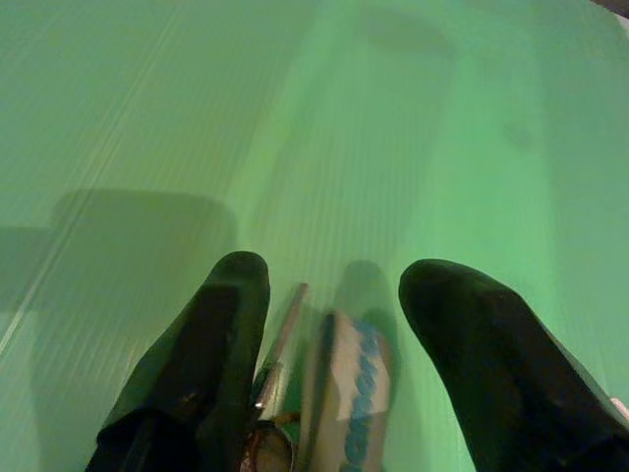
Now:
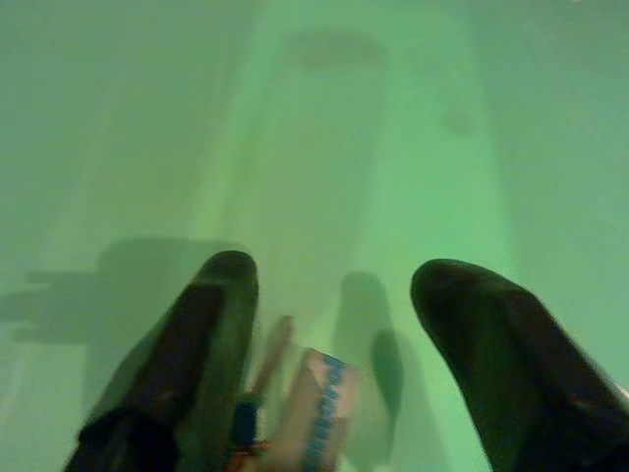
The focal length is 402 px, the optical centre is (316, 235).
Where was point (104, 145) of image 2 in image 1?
[166, 75]
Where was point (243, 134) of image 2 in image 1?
[311, 98]
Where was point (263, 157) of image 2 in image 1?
[329, 127]
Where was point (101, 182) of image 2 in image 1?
[158, 113]
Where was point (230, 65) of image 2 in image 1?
[306, 26]
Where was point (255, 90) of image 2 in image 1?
[328, 57]
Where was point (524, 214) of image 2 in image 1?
[577, 243]
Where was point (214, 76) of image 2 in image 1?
[288, 33]
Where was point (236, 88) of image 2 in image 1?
[309, 51]
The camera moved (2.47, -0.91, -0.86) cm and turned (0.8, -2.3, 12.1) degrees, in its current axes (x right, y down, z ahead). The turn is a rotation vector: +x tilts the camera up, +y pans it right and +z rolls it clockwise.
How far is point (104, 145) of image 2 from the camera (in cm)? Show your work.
In image 1: (166, 75)
Lens distortion: small
Without the rotation = (166, 75) rotated by (-0.8, 2.3, -12.1) degrees = (156, 116)
Parallax in x = 156 - 104 = 52 px
Pixels from centre = 156 - 316 = -160 px
Depth = (focal length * move right - pixels from centre * move ahead) / parallax = (402 * 2.47 - (-160) * (-0.86)) / 52 = (992.94 - 137.6) / 52 = 855.34 / 52 = 16.4 cm
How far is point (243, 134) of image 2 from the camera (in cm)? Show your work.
In image 1: (311, 98)
Lens distortion: small
Without the rotation = (311, 98) rotated by (-0.8, 2.3, -12.1) degrees = (299, 107)
Parallax in x = 299 - 243 = 56 px
Pixels from centre = 299 - 316 = -17 px
Depth = (focal length * move right - pixels from centre * move ahead) / parallax = (402 * 2.47 - (-17) * (-0.86)) / 56 = (992.94 - 14.62) / 56 = 978.32 / 56 = 17.5 cm
